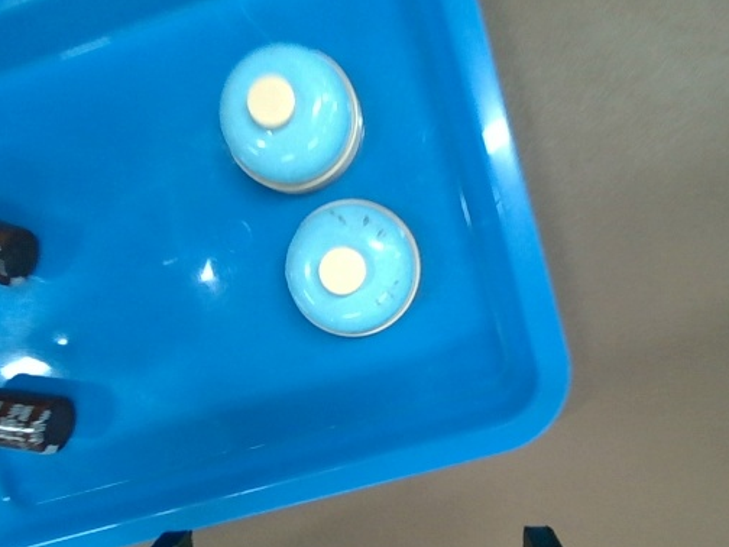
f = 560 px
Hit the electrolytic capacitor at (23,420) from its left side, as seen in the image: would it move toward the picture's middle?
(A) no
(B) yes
B
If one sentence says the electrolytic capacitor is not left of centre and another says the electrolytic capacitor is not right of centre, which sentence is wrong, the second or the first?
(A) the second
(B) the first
B
